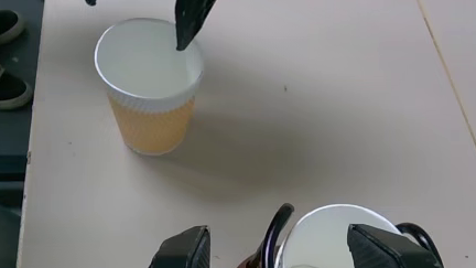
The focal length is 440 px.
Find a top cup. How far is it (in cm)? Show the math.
Position in the image: (152, 78)
Edge pixels: (132, 19), (180, 142)
Size in the image = sqrt((180 - 132)^2 + (142 - 19)^2) = 132 px
Physical size: about 9.9 cm
Depth = focal length * physical size / size in the image = 440 * 9.9 / 132 = 33.0 cm
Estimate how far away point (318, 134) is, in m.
0.39
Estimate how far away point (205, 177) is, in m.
0.35
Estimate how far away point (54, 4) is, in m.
0.41
